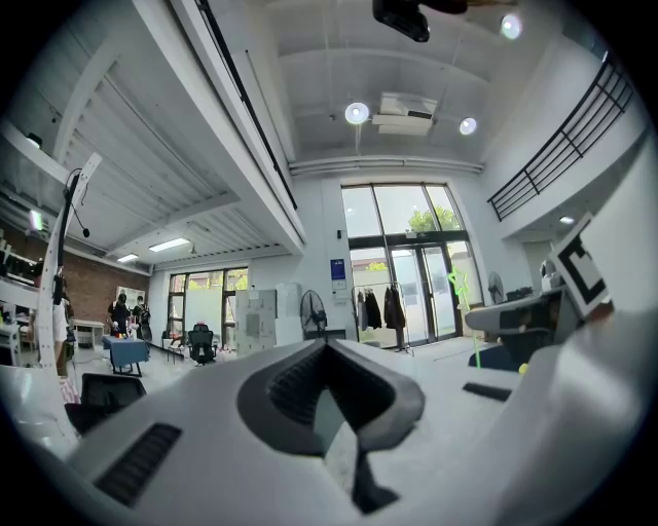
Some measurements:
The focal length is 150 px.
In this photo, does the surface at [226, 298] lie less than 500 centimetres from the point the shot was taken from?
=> Yep
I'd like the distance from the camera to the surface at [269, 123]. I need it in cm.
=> 253.5 centimetres
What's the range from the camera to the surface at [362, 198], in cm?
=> 413.8 centimetres
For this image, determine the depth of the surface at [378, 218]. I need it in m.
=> 3.908 metres
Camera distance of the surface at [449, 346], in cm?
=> 252.7 centimetres
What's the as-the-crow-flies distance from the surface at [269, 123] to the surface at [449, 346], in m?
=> 6.079 metres
